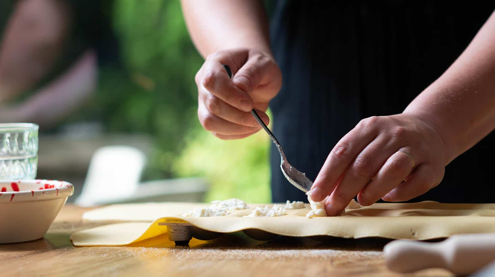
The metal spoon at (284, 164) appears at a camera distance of 25 in.
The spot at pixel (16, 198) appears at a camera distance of 23 in.
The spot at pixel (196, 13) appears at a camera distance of 33 in.
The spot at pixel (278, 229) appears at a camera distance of 21 in.
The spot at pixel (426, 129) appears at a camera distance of 23 in.
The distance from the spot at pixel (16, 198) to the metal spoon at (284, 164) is 9 in.
